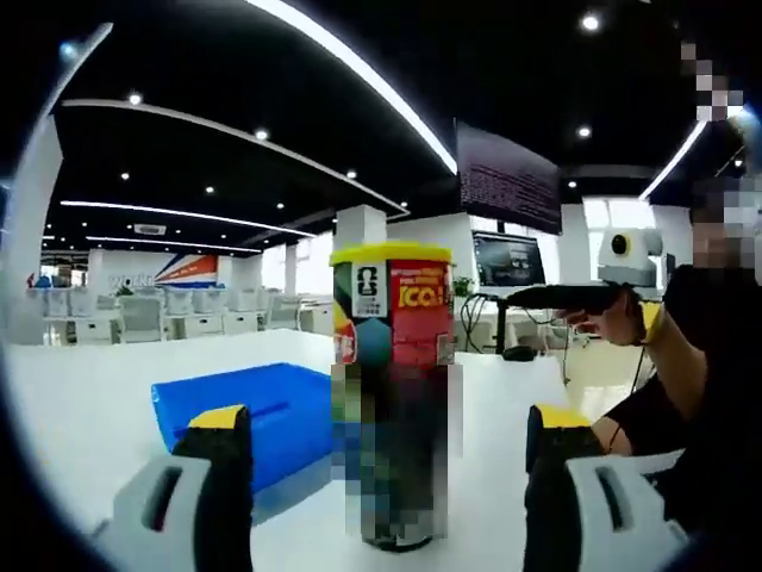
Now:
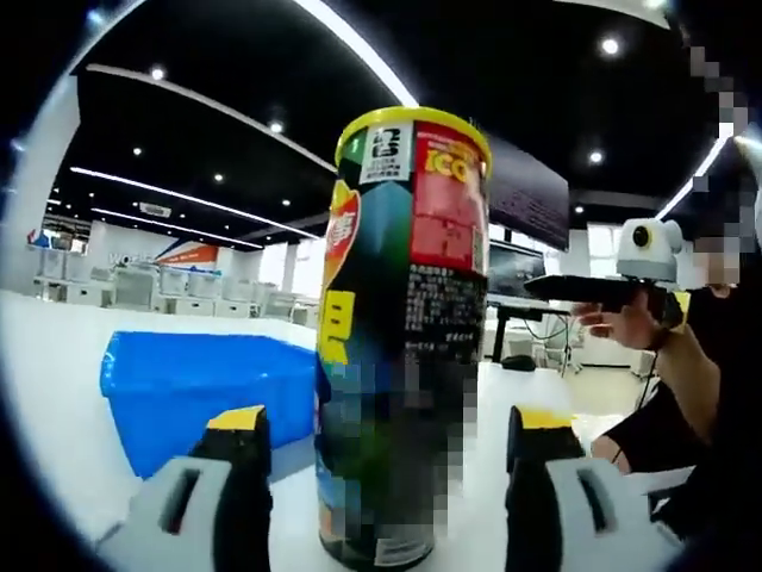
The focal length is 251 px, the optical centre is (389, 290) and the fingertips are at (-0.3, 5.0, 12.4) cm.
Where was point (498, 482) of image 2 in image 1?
[496, 466]
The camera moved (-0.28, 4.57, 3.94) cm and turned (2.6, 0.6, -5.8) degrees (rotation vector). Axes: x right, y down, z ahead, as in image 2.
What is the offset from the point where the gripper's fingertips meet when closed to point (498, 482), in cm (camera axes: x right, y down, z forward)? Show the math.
In image 1: (496, 466)
Lens distortion: too large to triangulate
Depth ~ 14.4 cm
Right of the camera ~ 8.9 cm
Down from the camera ~ 15.6 cm
From the fingertips = (right, down, depth) - fingertips = (8.9, 15.6, 14.4) - (-0.3, 5.0, 12.4) = (9.2, 10.6, 2.0) cm
If I closed now, would that point be between the fingertips? no
